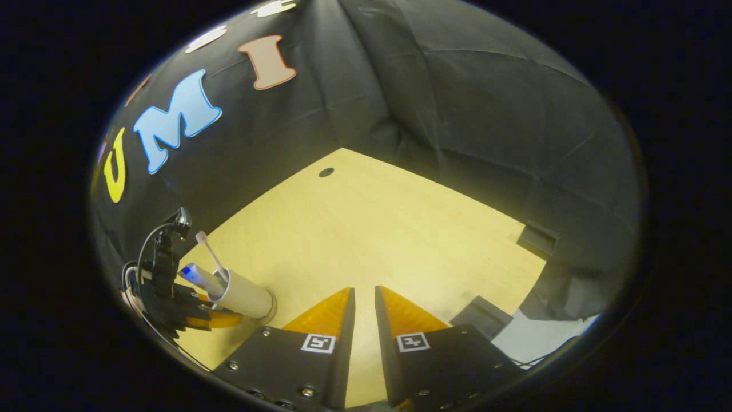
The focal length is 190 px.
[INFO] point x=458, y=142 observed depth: 435 millimetres
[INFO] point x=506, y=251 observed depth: 222 millimetres
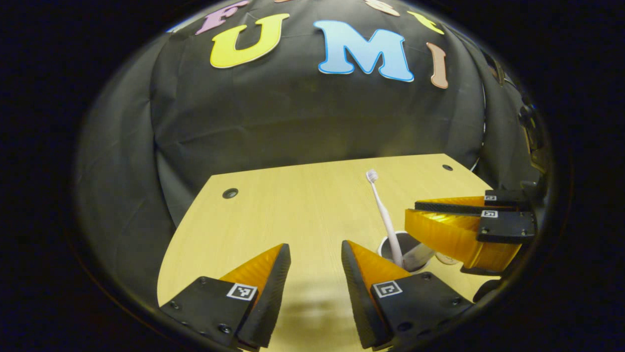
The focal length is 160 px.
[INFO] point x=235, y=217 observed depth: 373 millimetres
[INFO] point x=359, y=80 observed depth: 450 millimetres
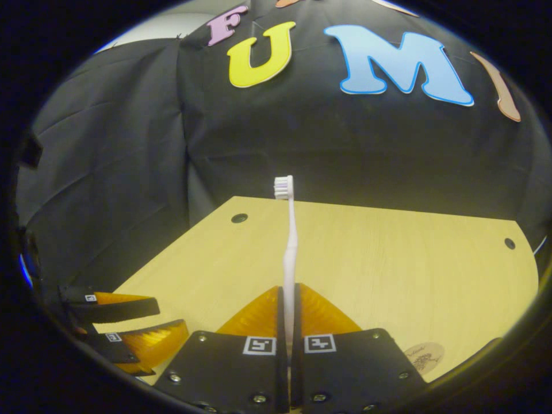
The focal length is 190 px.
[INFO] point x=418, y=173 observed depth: 378 millimetres
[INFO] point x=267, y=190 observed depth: 671 millimetres
